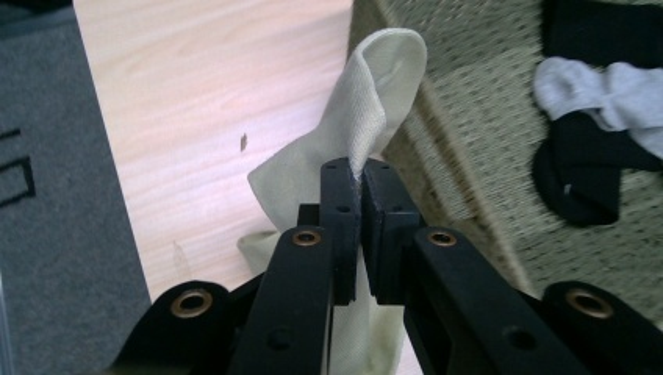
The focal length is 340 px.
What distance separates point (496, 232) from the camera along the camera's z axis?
0.18 m

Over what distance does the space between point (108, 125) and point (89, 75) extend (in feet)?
2.96

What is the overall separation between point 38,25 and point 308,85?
117.9 centimetres

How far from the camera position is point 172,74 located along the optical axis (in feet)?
1.04

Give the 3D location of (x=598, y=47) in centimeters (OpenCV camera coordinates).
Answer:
(25.9, -13.6, 32.7)

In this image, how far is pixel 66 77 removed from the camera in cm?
99.0

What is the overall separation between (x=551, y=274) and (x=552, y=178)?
0.08 metres

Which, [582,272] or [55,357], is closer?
[582,272]

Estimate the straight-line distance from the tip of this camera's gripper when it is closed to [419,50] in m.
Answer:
0.07

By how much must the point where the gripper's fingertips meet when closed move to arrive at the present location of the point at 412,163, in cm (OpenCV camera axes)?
(4.9, -2.0, 13.7)

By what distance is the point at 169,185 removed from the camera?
0.29 m

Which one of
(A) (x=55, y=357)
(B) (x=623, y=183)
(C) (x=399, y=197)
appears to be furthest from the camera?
(A) (x=55, y=357)

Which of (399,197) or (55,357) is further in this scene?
(55,357)

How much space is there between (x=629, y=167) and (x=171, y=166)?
1.328 feet

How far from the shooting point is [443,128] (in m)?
0.19

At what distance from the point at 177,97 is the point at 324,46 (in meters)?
0.15

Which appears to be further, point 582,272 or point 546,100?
point 546,100

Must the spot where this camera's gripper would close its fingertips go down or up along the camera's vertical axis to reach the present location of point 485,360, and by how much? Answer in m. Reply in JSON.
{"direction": "down", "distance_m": 0.023}

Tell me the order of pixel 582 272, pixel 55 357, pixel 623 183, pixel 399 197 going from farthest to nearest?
pixel 55 357, pixel 623 183, pixel 582 272, pixel 399 197

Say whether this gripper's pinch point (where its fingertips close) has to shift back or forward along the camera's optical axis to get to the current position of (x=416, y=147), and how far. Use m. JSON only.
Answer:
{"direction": "forward", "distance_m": 0.120}

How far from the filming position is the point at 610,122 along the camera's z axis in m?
0.29

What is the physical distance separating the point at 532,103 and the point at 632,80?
9.2 centimetres

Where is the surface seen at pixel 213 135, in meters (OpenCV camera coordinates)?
(-0.107, -0.047, 0.306)

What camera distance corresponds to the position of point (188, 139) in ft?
1.00

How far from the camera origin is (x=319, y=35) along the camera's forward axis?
0.33 meters

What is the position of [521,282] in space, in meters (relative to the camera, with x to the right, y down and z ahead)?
(0.097, 0.048, 0.172)

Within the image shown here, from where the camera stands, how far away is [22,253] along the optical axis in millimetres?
877
